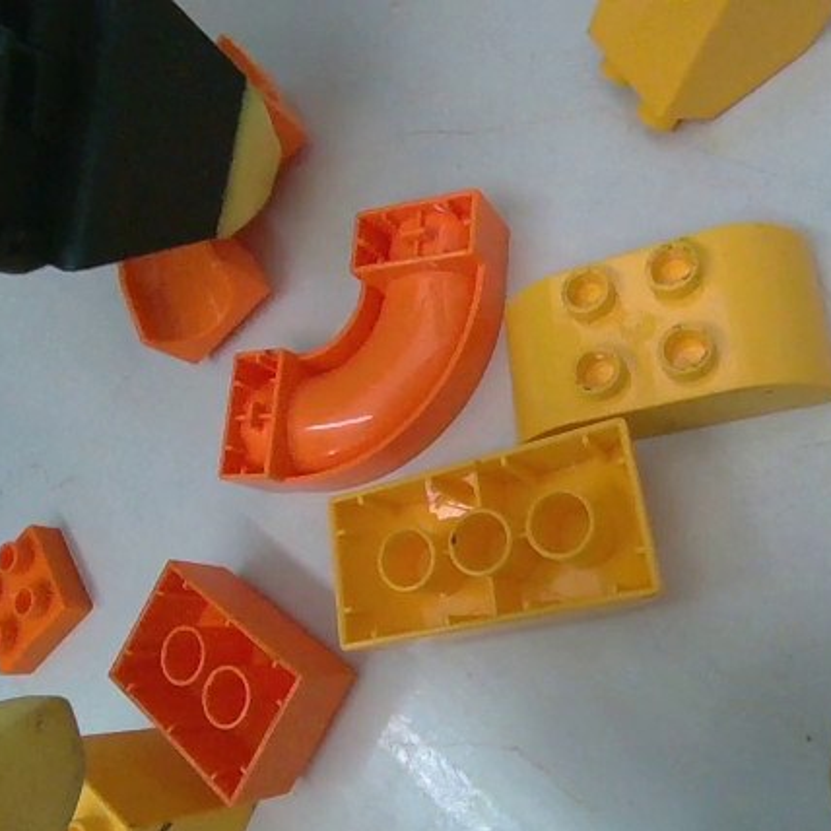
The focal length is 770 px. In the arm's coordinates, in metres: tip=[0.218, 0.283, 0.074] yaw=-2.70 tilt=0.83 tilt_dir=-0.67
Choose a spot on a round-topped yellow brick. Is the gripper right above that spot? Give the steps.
Round-topped yellow brick: pixel (678, 331)
Spot straight below the gripper: (595, 713)
Offset right in the image ≈ 0.024 m
Offset up in the image ≈ 0.066 m
Image right, in the arm's axes = (cos(yaw), sin(yaw)) = (cos(-2.70), sin(-2.70)) = (-0.904, -0.427)
Image up, in the arm's axes = (-sin(yaw), cos(yaw)) = (0.427, -0.904)
Move = offset right × image right + offset up × image up = 0.024 × (-0.904, -0.427) + 0.066 × (0.427, -0.904) = (0.006, -0.070) m
Target = tip + move = (0.218, 0.283) + (0.006, -0.070) = (0.224, 0.213) m
Length of the move = √(0.006² + (-0.070)²) = 0.070 m
Lined up (within 0.02 m)? 0.070 ≥ 0.02, so no
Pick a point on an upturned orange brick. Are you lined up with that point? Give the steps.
Upturned orange brick: pixel (232, 680)
Spot straight below the gripper: (595, 713)
Offset right in the image ≈ -0.076 m
Offset up in the image ≈ 0.005 m
Image right, in the arm's axes = (cos(yaw), sin(yaw)) = (cos(-2.70), sin(-2.70)) = (-0.904, -0.427)
Image up, in the arm's axes = (-sin(yaw), cos(yaw)) = (0.427, -0.904)
Move = offset right × image right + offset up × image up = -0.076 × (-0.904, -0.427) + 0.005 × (0.427, -0.904) = (0.071, 0.028) m
Target = tip + move = (0.218, 0.283) + (0.071, 0.028) = (0.289, 0.311) m
Length of the move = √(0.071² + 0.028²) = 0.076 m
Lined up (within 0.02 m)? 0.076 ≥ 0.02, so no
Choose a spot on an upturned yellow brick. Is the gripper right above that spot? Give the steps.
Upturned yellow brick: pixel (494, 534)
Spot straight below the gripper: (595, 713)
Offset right in the image ≈ -0.014 m
Offset up in the image ≈ 0.033 m
Image right, in the arm's axes = (cos(yaw), sin(yaw)) = (cos(-2.70), sin(-2.70)) = (-0.904, -0.427)
Image up, in the arm's axes = (-sin(yaw), cos(yaw)) = (0.427, -0.904)
Move = offset right × image right + offset up × image up = -0.014 × (-0.904, -0.427) + 0.033 × (0.427, -0.904) = (0.027, -0.024) m
Target = tip + move = (0.218, 0.283) + (0.027, -0.024) = (0.245, 0.259) m
Length of the move = √(0.027² + (-0.024)²) = 0.036 m
Lined up (within 0.02 m)? 0.036 ≥ 0.02, so no
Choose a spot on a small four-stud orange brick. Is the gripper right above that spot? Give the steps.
Small four-stud orange brick: pixel (30, 597)
Spot straight below the gripper: (595, 713)
Offset right in the image ≈ -0.160 m
Offset up in the image ≈ 0.026 m
Image right, in the arm's axes = (cos(yaw), sin(yaw)) = (cos(-2.70), sin(-2.70)) = (-0.904, -0.427)
Image up, in the arm's axes = (-sin(yaw), cos(yaw)) = (0.427, -0.904)
Move = offset right × image right + offset up × image up = -0.160 × (-0.904, -0.427) + 0.026 × (0.427, -0.904) = (0.156, 0.045) m
Target = tip + move = (0.218, 0.283) + (0.156, 0.045) = (0.374, 0.328) m
Length of the move = √(0.156² + 0.045²) = 0.162 m
Lined up (within 0.02 m)? 0.162 ≥ 0.02, so no
